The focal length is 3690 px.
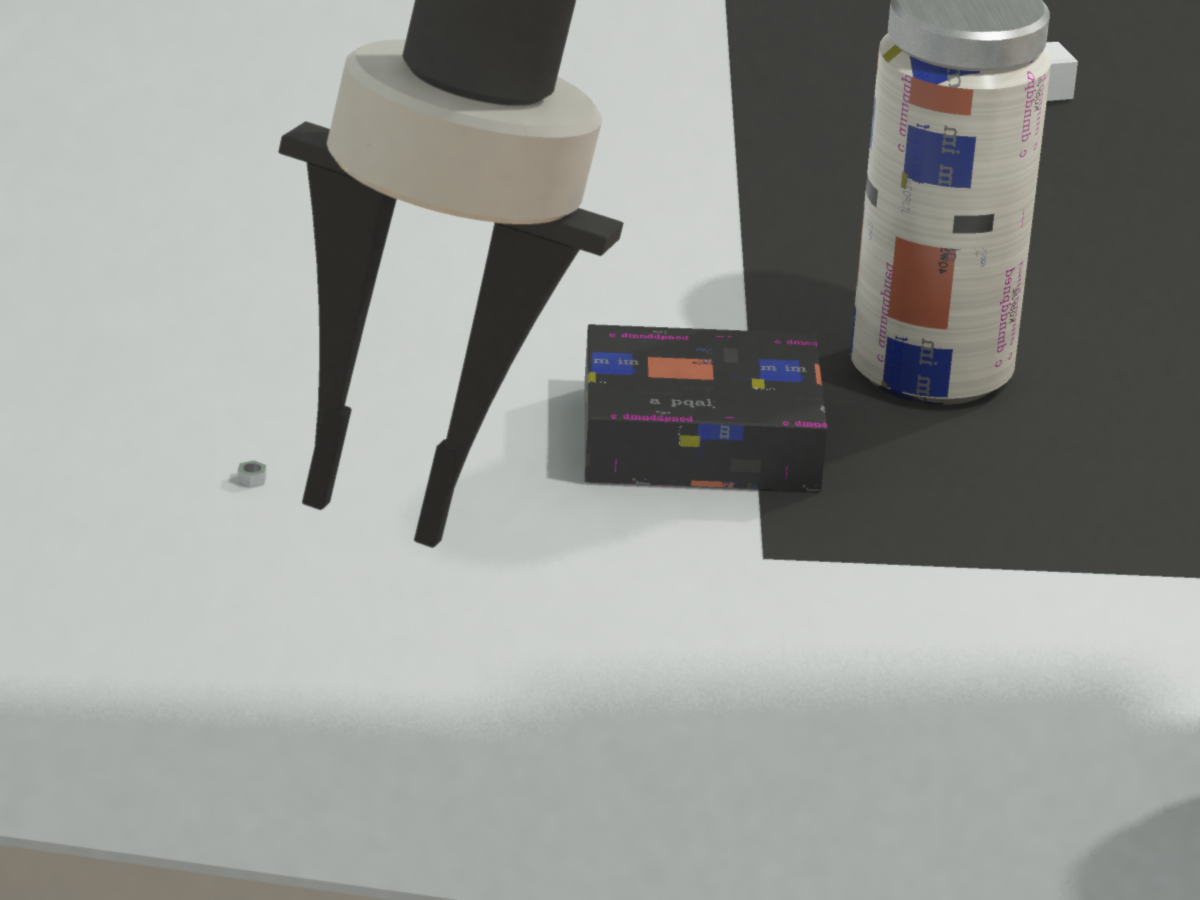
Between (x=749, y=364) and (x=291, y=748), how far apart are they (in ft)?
0.876

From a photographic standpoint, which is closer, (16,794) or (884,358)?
(16,794)

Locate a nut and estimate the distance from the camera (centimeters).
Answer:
(251, 473), 130.8 centimeters

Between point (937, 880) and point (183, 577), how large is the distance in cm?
29.1

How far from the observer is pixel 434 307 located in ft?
4.711

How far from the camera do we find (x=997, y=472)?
1.345 meters

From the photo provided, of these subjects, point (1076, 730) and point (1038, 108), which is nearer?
point (1076, 730)

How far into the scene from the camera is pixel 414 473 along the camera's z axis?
4.344 ft

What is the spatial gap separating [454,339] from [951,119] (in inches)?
8.56

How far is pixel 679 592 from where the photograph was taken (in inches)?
49.72

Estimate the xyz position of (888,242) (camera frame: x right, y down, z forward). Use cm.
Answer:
(10.6, -7.6, 135.8)

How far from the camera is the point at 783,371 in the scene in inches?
52.99

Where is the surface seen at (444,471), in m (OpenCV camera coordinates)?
(-0.045, 0.006, 1.078)

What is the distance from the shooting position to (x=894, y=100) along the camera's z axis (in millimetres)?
1333

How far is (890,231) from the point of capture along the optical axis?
135.6 centimetres

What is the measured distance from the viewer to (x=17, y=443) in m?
1.329

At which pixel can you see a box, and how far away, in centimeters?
(703, 408), 131.9 centimeters

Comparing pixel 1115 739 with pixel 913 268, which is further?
pixel 913 268

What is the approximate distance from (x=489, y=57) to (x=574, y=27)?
0.666 m
